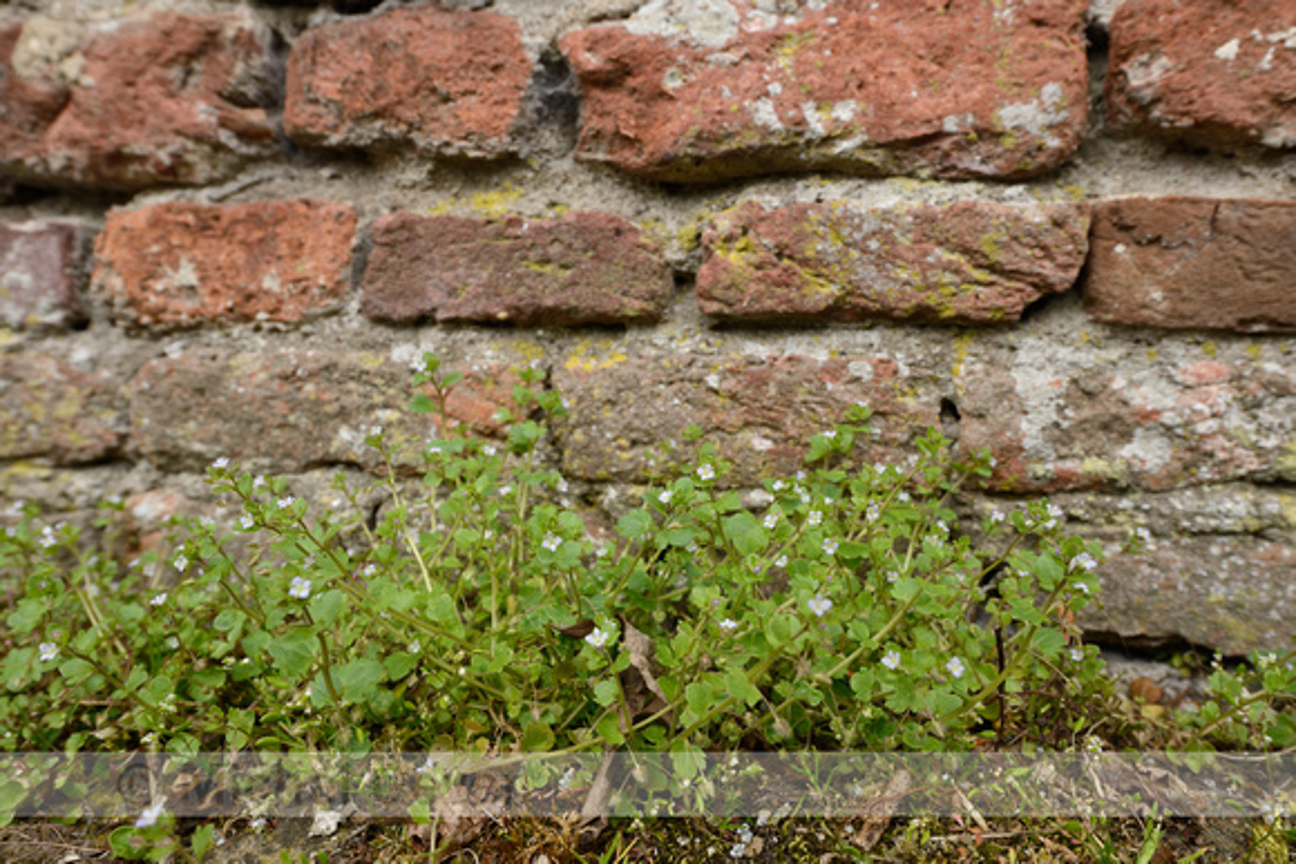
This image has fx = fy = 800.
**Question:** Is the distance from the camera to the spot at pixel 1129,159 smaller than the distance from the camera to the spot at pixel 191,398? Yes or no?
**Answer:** yes

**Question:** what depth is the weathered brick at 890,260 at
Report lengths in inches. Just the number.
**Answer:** 13.4

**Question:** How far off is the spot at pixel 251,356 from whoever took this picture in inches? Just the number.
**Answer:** 15.3

